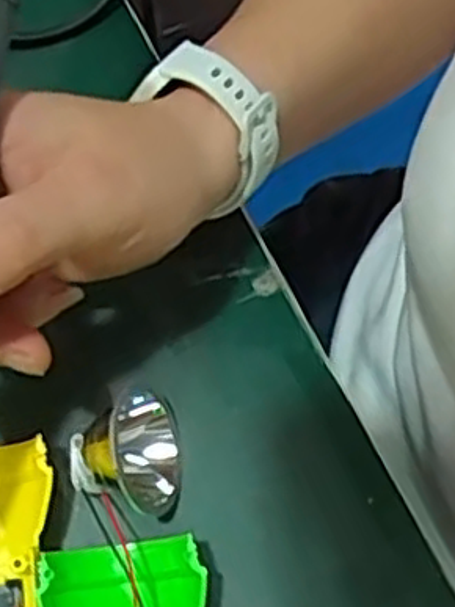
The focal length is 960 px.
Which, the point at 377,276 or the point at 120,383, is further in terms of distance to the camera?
the point at 377,276

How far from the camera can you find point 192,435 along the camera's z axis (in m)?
0.33

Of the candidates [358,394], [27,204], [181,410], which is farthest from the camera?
[358,394]

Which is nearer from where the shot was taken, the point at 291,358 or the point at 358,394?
the point at 291,358

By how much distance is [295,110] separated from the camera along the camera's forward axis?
0.35 meters

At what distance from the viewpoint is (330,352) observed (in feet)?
1.51

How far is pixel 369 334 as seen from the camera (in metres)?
0.44

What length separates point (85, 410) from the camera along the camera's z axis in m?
0.34

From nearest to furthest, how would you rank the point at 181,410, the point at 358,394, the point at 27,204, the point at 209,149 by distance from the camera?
1. the point at 27,204
2. the point at 209,149
3. the point at 181,410
4. the point at 358,394

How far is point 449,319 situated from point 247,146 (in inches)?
3.36

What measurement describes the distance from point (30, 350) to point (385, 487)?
0.14m

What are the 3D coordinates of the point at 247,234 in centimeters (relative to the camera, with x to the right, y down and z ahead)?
(0.7, -2.6, 36.2)

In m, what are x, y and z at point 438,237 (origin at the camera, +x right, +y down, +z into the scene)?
(0.061, -0.019, 0.284)

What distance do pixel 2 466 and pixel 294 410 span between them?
0.10 m

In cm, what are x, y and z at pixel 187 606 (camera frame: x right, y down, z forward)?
(-1.3, 10.0, 30.9)

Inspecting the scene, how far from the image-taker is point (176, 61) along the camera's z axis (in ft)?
1.03

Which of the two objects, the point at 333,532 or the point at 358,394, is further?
the point at 358,394

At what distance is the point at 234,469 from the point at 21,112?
0.14 metres

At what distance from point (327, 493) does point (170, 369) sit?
71 millimetres

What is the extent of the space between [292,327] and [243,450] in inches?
2.04

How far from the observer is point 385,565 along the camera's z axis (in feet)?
1.07

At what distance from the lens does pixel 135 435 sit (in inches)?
12.78

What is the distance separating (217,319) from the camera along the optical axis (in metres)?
0.35
